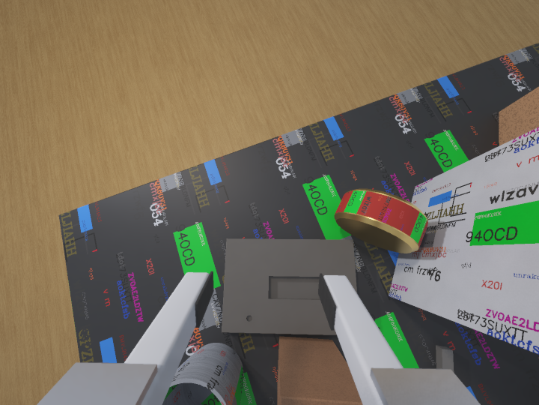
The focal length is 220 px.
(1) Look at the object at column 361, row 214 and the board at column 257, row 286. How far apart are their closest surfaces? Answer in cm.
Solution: 0.6 centimetres.
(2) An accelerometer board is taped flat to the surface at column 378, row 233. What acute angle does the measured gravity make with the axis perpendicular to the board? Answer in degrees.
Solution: 90 degrees.
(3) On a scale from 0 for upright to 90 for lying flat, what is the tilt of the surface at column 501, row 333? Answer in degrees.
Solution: 0 degrees.
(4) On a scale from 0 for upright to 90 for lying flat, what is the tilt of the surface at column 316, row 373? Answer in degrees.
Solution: 0 degrees.
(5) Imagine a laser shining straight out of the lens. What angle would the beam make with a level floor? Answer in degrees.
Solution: 77 degrees.
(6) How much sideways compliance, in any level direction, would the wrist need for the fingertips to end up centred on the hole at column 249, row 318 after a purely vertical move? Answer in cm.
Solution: 6.2 centimetres.
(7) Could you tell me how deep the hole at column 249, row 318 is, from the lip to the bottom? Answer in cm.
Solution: 0.4 centimetres.
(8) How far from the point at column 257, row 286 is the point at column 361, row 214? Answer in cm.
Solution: 13.9 centimetres.
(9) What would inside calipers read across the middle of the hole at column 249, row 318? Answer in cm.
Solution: 0.7 centimetres.
